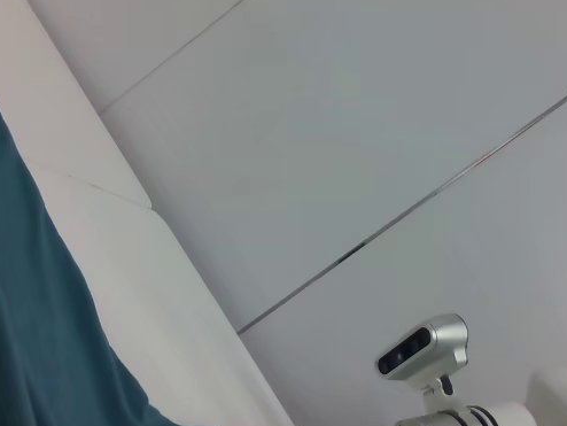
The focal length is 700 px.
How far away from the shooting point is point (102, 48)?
1.038 metres

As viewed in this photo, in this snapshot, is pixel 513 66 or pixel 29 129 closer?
pixel 29 129

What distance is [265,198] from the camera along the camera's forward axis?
3.112 feet

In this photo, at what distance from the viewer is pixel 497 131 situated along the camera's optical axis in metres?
0.881

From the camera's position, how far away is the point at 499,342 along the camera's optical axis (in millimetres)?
851

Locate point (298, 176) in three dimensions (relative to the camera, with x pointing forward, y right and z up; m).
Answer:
(0.941, 0.021, 0.050)

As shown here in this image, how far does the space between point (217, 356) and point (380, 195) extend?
0.988ft

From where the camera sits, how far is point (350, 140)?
929 millimetres

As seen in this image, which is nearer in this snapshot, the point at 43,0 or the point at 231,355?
the point at 231,355

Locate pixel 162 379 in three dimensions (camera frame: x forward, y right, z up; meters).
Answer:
(0.610, -0.106, -0.146)

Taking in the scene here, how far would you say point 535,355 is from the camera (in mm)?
840

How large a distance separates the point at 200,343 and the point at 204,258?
21.4cm

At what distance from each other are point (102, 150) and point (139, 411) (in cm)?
48.1

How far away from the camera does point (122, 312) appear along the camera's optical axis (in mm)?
627

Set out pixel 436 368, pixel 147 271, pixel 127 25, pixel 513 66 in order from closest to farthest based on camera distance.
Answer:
pixel 436 368 < pixel 147 271 < pixel 513 66 < pixel 127 25

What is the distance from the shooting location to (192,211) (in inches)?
38.20

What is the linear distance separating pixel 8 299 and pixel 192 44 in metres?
0.629

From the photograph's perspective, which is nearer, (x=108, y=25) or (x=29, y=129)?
(x=29, y=129)

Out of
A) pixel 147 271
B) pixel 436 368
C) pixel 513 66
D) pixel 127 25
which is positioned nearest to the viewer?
pixel 436 368

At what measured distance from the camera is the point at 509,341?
0.849 meters

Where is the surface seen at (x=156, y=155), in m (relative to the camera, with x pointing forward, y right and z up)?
(0.995, -0.181, 0.082)

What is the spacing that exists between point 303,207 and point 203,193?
144mm

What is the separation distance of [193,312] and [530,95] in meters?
0.491
